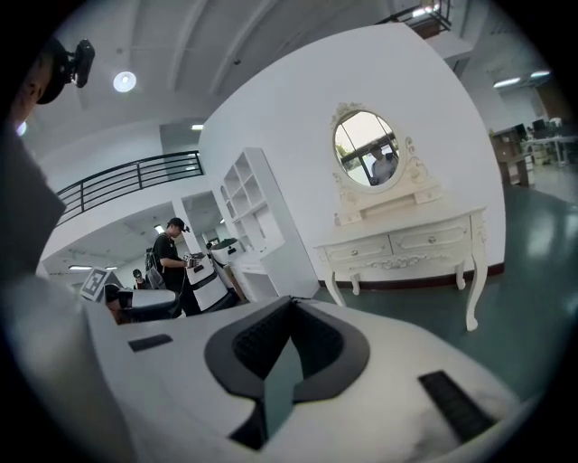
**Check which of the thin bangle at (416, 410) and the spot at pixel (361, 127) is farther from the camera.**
There isn't a thin bangle in this view.

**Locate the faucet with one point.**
The camera can't see the faucet from here.

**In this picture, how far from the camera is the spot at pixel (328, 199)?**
around 1.22 metres

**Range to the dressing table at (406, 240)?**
around 0.54 metres

